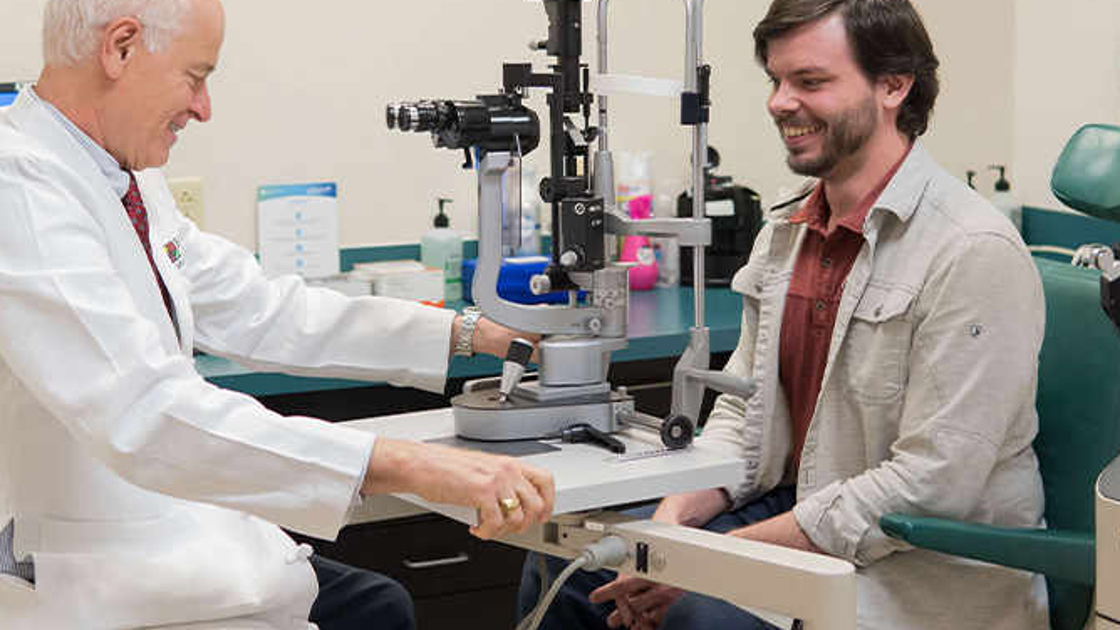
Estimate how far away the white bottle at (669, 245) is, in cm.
375.8
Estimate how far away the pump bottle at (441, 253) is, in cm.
355.7
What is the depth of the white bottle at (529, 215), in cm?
365.2
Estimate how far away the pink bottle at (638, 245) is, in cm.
371.1
